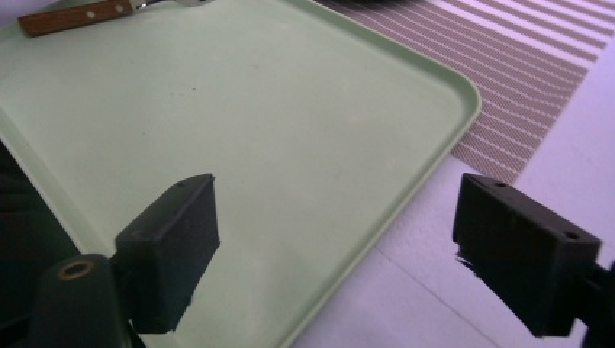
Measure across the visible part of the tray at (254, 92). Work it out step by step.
Actual span ≈ 26.6 cm
Edges: (28, 173), (428, 173)
Span in pixels = 428 - 28 = 400 px
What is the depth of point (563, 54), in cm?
27.0
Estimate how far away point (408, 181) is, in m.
0.21
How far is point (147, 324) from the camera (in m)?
0.07
